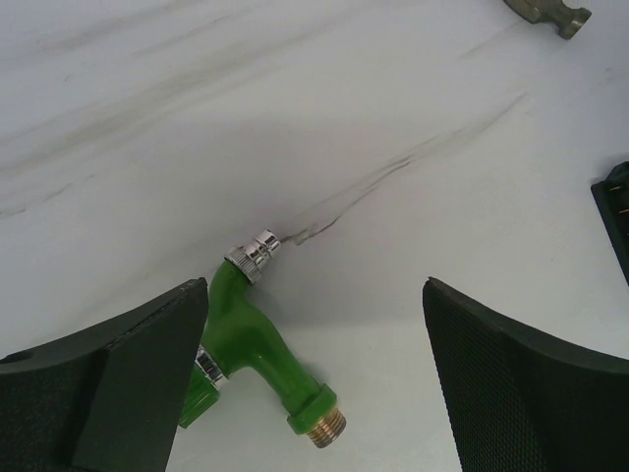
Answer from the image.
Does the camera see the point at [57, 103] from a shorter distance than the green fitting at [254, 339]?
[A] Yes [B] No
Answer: B
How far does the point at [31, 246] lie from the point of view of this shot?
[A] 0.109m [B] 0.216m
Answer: B
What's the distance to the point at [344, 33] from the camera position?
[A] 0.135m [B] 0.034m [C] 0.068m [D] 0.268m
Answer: D
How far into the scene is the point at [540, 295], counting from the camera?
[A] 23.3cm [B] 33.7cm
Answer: A
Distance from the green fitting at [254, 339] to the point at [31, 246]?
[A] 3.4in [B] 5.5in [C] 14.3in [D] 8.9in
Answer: B
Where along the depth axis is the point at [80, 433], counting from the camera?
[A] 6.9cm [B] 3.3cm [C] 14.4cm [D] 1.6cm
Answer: A
